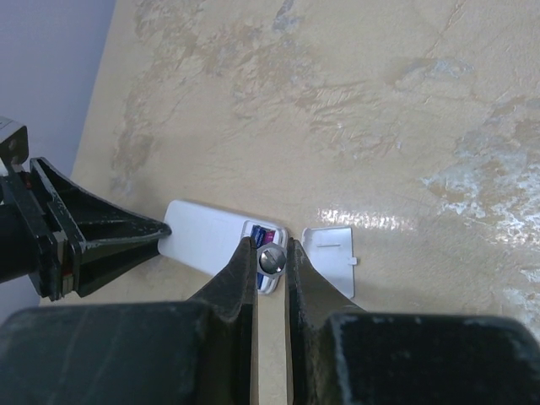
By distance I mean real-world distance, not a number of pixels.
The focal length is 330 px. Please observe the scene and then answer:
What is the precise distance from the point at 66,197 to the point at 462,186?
0.290m

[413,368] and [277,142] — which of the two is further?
[277,142]

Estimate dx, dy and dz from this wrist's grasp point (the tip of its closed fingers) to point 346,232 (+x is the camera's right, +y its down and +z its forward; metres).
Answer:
(0.049, -0.001, 0.079)

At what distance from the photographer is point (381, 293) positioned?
0.685 feet

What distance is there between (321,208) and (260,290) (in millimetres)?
75

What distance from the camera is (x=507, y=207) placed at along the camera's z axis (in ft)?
0.593

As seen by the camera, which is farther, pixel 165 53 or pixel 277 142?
pixel 165 53

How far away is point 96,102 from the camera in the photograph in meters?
0.479

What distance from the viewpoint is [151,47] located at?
0.425m

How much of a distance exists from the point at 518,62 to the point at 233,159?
0.217 meters

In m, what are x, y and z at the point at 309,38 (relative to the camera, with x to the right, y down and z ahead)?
(0.028, -0.145, 0.283)

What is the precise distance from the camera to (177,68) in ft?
1.253

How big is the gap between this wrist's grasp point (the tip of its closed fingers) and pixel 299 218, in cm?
10.5

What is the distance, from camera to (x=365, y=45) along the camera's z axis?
25.1 cm

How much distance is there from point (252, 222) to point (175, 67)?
0.238 m

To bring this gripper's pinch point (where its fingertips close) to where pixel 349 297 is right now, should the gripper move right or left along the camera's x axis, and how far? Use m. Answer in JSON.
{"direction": "right", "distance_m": 0.049}

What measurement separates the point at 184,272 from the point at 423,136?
0.757 ft

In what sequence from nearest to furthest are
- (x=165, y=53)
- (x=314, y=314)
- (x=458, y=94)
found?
(x=314, y=314), (x=458, y=94), (x=165, y=53)

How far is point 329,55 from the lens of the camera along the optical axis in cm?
26.7

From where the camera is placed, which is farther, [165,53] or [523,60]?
[165,53]

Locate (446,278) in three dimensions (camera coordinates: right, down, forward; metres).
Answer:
(0.098, 0.041, 0.190)

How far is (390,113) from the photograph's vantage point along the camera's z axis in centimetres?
22.9

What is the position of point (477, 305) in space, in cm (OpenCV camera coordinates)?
(11.0, 5.4, 18.0)

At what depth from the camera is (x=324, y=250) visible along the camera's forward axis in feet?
0.767

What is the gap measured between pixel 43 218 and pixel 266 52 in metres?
0.230

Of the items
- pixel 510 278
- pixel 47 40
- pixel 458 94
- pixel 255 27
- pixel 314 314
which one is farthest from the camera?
pixel 47 40

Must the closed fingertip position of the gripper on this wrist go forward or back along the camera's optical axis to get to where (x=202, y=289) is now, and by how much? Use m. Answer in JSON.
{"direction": "back", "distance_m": 0.058}
